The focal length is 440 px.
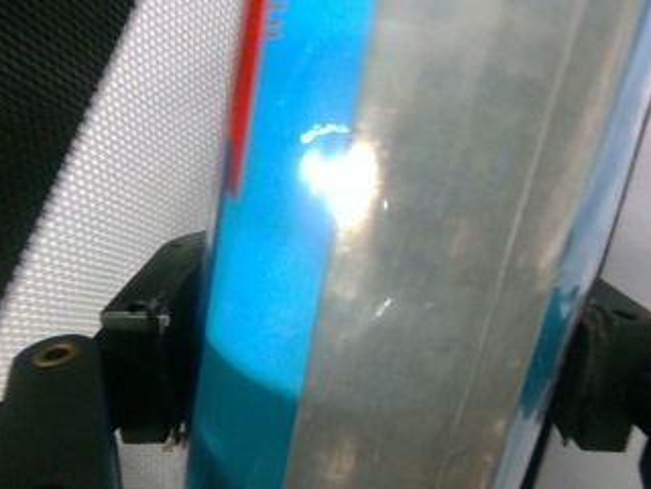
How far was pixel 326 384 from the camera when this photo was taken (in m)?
0.06

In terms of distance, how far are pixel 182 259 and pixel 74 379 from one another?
2.8 cm

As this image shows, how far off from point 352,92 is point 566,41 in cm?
2.3

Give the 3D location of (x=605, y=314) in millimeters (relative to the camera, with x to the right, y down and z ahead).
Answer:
(46, 11, 73)

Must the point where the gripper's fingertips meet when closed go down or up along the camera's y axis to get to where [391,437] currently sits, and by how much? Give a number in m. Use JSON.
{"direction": "down", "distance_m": 0.019}

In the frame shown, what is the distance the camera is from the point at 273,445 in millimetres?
61

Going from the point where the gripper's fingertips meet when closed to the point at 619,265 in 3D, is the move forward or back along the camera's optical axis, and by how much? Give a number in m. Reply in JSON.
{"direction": "forward", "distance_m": 0.035}

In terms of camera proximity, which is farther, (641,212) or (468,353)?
(641,212)

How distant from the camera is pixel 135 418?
0.237 ft

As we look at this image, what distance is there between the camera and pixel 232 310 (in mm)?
60

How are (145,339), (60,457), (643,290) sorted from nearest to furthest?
(60,457) → (145,339) → (643,290)

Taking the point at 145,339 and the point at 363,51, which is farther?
the point at 145,339

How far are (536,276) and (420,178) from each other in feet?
0.07

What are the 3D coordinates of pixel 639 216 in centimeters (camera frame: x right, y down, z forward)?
(10.4, -0.9, 14.9)

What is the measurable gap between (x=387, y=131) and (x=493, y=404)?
40 millimetres

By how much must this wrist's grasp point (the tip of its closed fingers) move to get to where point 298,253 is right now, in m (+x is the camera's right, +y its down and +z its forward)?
(-0.008, -0.005, -0.059)

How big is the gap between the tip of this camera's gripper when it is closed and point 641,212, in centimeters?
10.7

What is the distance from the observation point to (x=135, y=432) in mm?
74

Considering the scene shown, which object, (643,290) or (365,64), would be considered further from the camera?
(643,290)

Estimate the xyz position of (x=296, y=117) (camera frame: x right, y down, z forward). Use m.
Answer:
(-0.003, -0.015, 0.051)

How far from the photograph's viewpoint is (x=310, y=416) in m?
0.06

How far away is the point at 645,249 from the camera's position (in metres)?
0.15

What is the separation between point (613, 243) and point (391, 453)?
0.422 ft

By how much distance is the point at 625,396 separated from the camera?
7.4 centimetres

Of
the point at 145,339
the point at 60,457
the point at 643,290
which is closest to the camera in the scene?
the point at 60,457

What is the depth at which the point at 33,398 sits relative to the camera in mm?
54

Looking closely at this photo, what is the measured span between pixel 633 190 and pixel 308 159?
146 millimetres
